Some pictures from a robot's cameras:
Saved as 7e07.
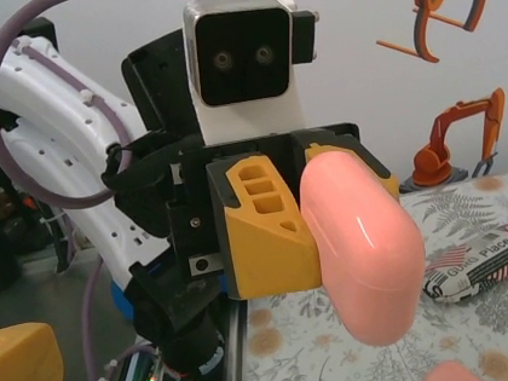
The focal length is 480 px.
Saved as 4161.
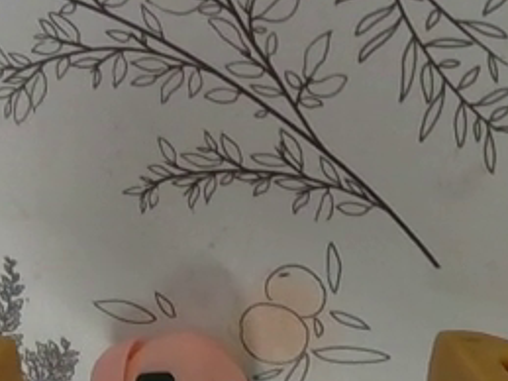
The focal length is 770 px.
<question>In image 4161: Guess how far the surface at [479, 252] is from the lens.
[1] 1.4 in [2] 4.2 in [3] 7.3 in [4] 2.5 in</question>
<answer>2</answer>
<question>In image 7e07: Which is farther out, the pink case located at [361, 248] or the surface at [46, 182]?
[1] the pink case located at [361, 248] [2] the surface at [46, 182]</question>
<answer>2</answer>
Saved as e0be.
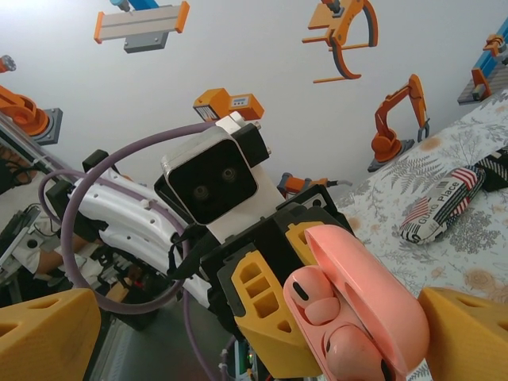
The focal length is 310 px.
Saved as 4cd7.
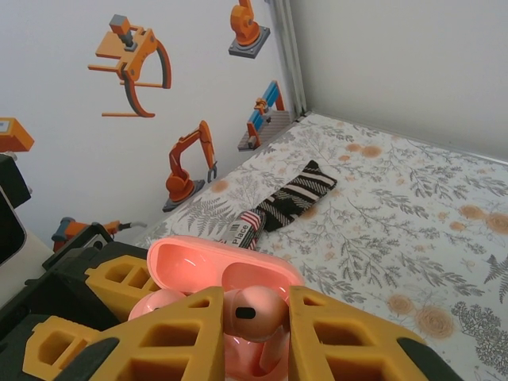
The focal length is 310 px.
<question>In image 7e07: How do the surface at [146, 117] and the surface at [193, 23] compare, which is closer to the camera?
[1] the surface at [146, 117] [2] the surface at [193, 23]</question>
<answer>2</answer>
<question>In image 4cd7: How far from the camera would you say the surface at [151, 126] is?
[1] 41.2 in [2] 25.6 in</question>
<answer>2</answer>
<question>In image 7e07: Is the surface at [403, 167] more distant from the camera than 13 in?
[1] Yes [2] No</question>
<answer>1</answer>
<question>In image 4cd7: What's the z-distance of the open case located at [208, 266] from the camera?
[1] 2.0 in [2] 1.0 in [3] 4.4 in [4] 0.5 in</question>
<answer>3</answer>
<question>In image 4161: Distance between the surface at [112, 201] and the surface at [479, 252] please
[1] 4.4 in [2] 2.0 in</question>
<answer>2</answer>
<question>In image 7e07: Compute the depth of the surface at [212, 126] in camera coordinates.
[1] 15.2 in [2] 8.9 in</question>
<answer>2</answer>
